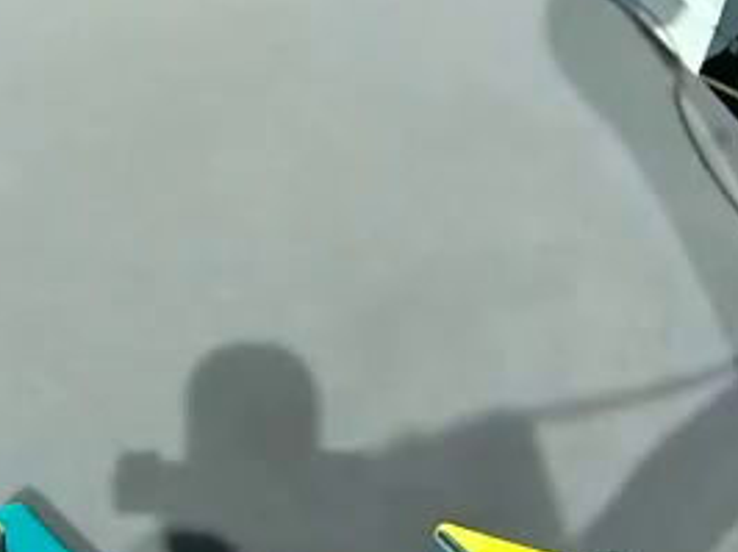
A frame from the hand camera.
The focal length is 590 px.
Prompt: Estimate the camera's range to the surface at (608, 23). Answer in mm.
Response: about 461 mm

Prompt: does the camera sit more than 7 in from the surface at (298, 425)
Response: yes

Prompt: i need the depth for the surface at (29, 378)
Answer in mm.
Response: about 274 mm

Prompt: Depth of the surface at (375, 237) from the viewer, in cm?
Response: about 34.6 cm

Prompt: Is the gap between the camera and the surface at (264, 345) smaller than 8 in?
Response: no

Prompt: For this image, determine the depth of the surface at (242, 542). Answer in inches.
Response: about 11.0 in

